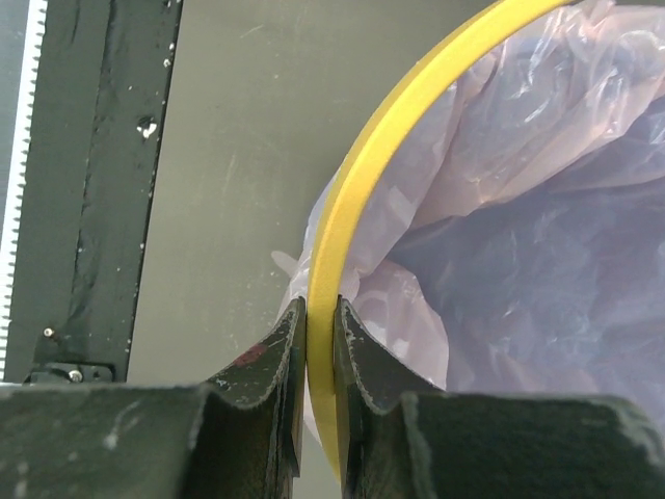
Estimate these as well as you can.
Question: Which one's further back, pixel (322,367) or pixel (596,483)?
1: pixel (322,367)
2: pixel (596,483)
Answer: 1

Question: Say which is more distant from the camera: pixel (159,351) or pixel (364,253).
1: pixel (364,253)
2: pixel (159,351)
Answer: 2

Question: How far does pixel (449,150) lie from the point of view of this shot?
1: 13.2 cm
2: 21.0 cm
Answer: 2

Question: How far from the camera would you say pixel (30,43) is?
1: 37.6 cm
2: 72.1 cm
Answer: 1

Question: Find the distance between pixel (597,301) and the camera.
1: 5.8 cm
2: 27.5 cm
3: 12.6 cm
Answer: 2

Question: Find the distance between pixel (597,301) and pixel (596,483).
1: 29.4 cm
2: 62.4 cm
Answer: 1

